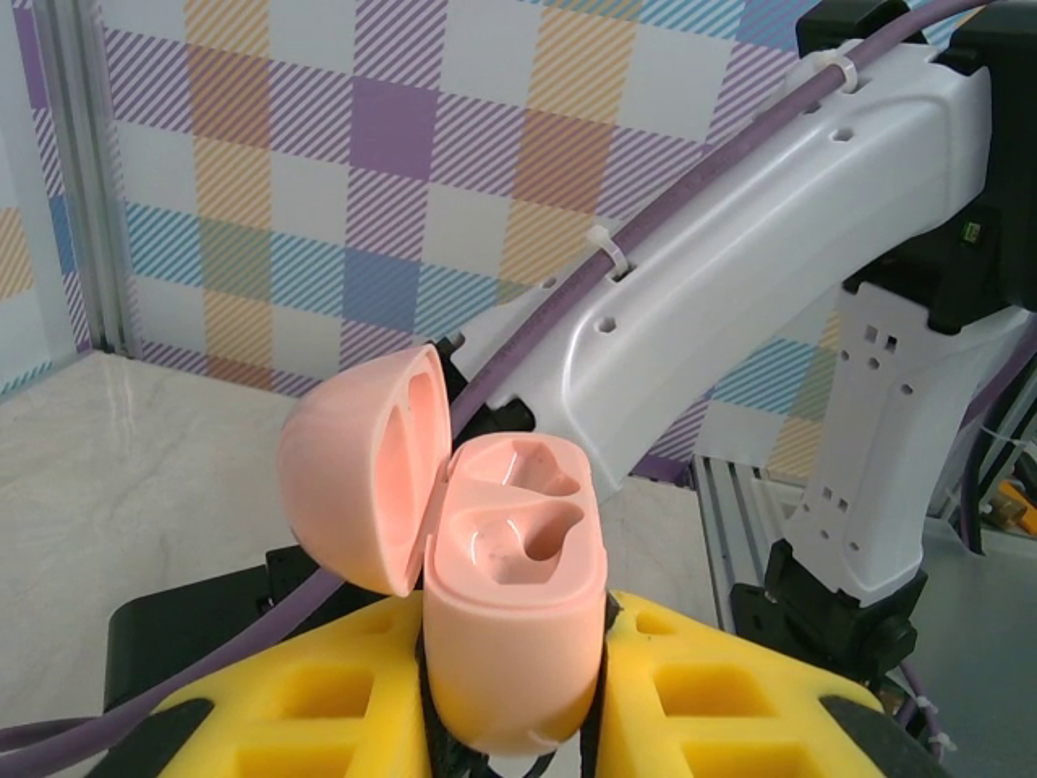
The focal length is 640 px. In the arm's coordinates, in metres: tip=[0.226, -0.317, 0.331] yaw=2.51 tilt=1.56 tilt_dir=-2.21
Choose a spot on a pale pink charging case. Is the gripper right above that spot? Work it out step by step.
Pale pink charging case: pixel (511, 623)
Going straight down, the gripper lands at: (514, 631)
Gap right in the picture ≈ -0.004 m
Gap up in the picture ≈ -0.020 m
Picture right, in the arm's axes = (cos(yaw), sin(yaw)) = (cos(2.51), sin(2.51)) = (-0.807, 0.590)
Picture up, in the arm's axes = (-sin(yaw), cos(yaw)) = (-0.590, -0.807)
Move = gap right × picture right + gap up × picture up = -0.004 × (-0.807, 0.590) + (-0.020) × (-0.590, -0.807) = (0.015, 0.014) m
New position = tip + move = (0.226, -0.317) + (0.015, 0.014) = (0.241, -0.303) m
Distance to move = √(0.015² + 0.014²) = 0.021 m
Lined up (within 0.02 m)? 0.021 ≥ 0.02, so no
